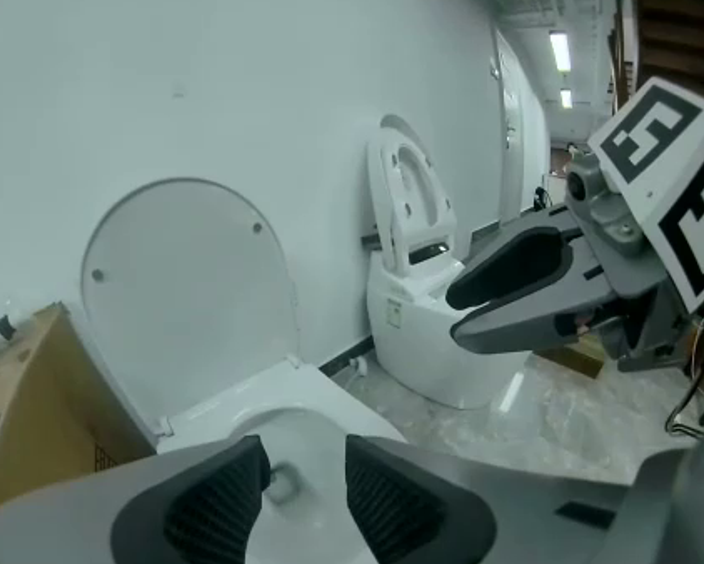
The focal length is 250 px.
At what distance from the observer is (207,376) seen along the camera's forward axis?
39.0 centimetres

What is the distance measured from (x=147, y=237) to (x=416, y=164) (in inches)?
37.16

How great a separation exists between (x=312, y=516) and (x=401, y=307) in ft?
2.16

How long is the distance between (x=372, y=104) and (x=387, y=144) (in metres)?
0.24

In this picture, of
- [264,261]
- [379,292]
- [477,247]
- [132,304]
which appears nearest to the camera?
[132,304]

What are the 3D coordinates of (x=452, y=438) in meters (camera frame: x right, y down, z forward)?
(0.367, 0.521, 0.766)

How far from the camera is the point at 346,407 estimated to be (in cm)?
43.5

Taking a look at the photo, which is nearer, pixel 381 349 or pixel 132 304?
pixel 132 304

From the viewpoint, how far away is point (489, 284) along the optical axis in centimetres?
20.0

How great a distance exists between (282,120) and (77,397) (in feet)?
2.71

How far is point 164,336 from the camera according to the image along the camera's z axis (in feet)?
1.08

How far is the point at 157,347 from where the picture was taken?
0.32 metres

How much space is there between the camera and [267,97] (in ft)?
1.98

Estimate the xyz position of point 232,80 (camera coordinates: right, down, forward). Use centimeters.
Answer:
(-28.0, -53.6, 52.2)

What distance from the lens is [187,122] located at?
0.47 metres

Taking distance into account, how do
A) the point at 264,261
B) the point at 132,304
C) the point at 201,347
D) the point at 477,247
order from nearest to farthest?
the point at 132,304 → the point at 201,347 → the point at 264,261 → the point at 477,247

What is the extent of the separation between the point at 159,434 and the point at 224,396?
0.14 m

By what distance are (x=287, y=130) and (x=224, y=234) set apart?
0.46 m

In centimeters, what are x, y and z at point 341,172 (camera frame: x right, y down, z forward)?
(-2.9, -38.1, 85.7)

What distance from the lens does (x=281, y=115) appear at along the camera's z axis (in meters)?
0.65

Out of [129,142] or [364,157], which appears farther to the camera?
[364,157]

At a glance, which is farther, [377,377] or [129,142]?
[377,377]

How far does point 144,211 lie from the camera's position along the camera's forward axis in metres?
0.29
